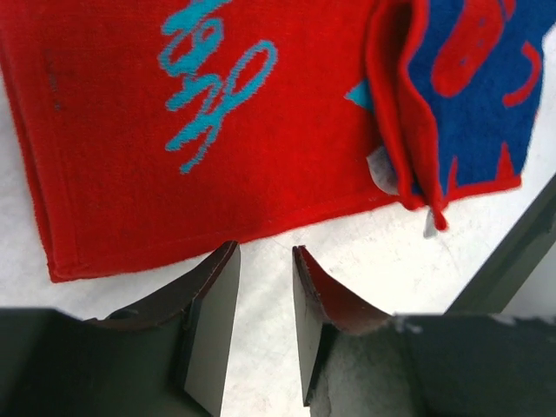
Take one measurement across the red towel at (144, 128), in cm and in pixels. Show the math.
True span ≈ 15.4 cm
Opposite edges: (20, 142), (363, 104)
Span in pixels = √((363 - 20)² + (142 - 104)²) = 345 px
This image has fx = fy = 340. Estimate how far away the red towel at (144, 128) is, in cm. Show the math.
Depth = focal length × true span / span in pixels = 340 × 15.4 / 345 = 15.2 cm
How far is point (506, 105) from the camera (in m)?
0.235
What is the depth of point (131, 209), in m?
0.139
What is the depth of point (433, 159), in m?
0.180
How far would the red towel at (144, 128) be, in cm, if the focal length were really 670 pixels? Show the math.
Depth = focal length × true span / span in pixels = 670 × 15.4 / 345 = 29.9 cm
